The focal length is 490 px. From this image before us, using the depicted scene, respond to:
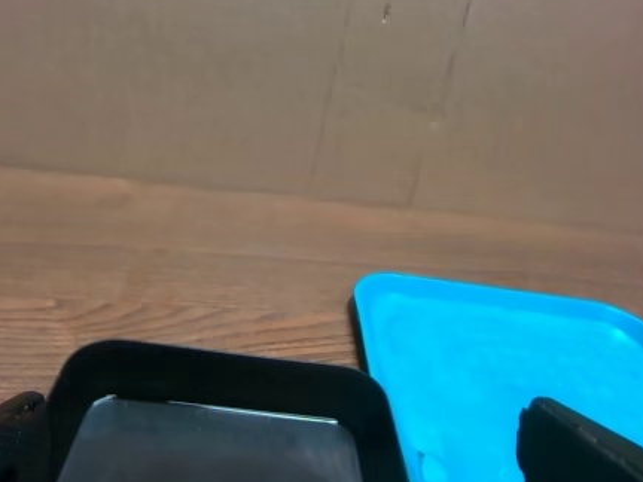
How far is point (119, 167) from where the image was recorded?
57.2 centimetres

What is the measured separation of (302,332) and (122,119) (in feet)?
1.12

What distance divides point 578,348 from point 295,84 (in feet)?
1.33

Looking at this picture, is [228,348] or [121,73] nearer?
[228,348]

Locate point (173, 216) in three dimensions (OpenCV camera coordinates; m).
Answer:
(-0.162, -0.027, 0.518)

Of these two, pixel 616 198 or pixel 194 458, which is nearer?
pixel 194 458

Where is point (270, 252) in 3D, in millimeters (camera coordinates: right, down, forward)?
(-54, 12, 494)

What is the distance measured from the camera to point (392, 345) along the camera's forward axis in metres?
0.40

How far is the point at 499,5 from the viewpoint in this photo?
58.3cm

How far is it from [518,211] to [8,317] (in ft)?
2.16

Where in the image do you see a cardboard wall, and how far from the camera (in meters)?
(285, 84), 0.570 meters

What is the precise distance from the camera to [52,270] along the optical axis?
0.39 meters

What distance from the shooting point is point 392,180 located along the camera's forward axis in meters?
0.66

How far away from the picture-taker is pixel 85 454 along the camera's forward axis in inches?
9.86

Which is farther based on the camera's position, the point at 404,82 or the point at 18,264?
the point at 404,82

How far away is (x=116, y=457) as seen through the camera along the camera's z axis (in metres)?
0.25

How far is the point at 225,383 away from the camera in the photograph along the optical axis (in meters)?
0.29

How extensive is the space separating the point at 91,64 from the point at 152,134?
9.8 centimetres
